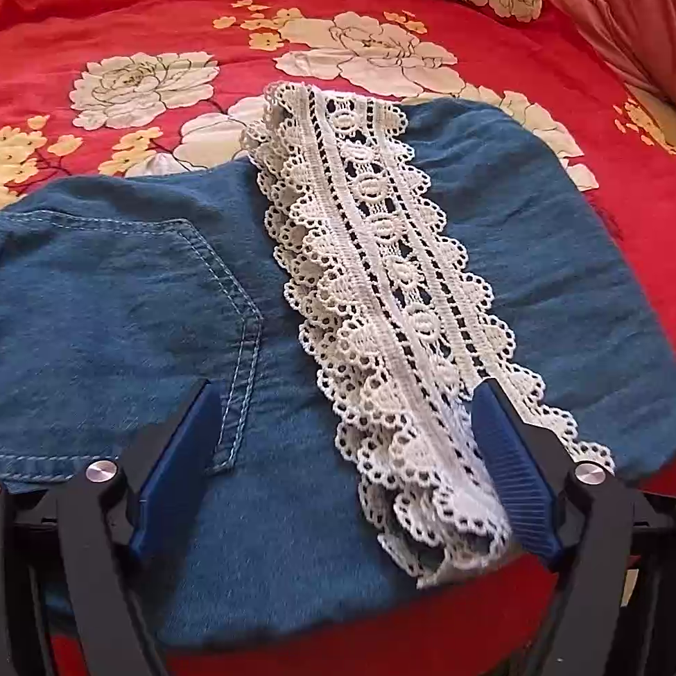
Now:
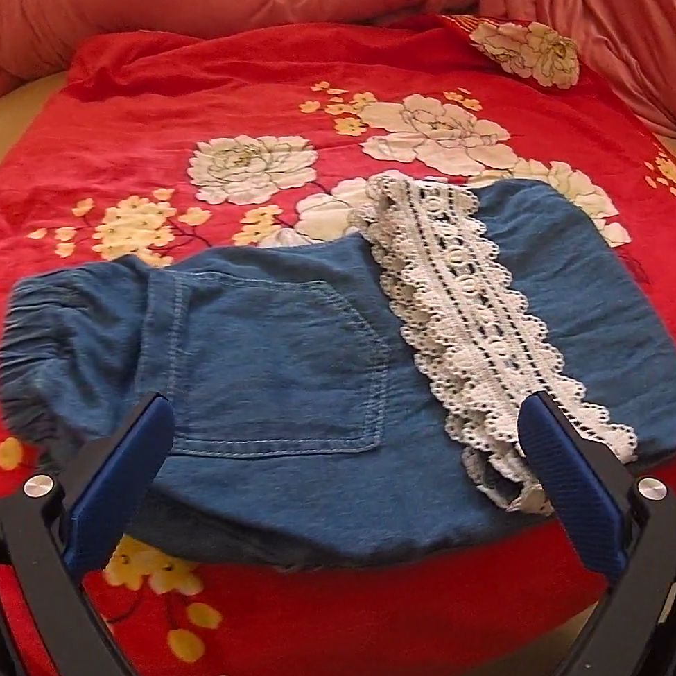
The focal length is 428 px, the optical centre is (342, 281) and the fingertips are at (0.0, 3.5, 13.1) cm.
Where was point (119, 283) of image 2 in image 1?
out of view
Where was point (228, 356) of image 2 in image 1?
[36, 327]
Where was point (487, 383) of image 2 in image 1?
[399, 380]
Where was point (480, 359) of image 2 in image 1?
[391, 341]
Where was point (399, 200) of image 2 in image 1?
[297, 113]
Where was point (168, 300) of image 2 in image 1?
out of view
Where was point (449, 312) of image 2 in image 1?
[351, 265]
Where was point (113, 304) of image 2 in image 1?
out of view
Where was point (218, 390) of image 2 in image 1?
[13, 379]
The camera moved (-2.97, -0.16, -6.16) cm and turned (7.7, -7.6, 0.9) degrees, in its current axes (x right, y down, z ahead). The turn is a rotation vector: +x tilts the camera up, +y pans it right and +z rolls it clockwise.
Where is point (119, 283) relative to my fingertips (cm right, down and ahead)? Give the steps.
In image 1: out of view, so can't triangulate
Estimated depth ~ 17.4 cm
Right of the camera ~ -10.0 cm
Down from the camera ~ 0.1 cm
From the fingertips = (right, down, depth) - fingertips = (-10.0, 0.1, 17.4) - (0.0, 3.5, 13.1) = (-10.0, -3.4, 4.3) cm
If I closed now, would that point be between the fingertips? no
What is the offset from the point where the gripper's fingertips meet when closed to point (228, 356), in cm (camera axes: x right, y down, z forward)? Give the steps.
In image 1: (36, 327)
Lens distortion: too large to triangulate
Estimated depth ~ 17.6 cm
Right of the camera ~ -4.9 cm
Down from the camera ~ 3.2 cm
From the fingertips = (right, down, depth) - fingertips = (-4.9, 3.2, 17.6) - (0.0, 3.5, 13.1) = (-4.9, -0.3, 4.5) cm
If I closed now, would that point be between the fingertips? no
